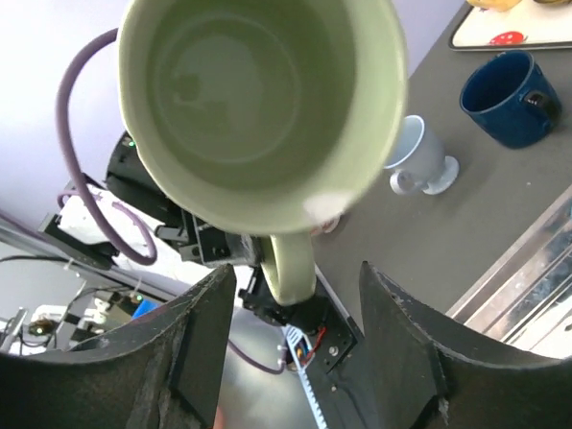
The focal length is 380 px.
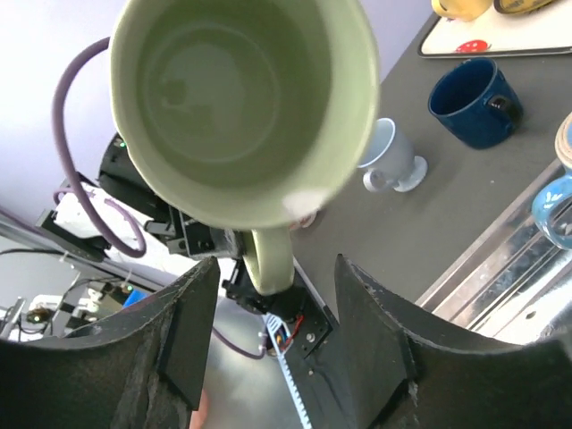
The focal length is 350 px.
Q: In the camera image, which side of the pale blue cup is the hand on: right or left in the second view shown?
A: left
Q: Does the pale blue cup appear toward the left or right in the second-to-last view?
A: right
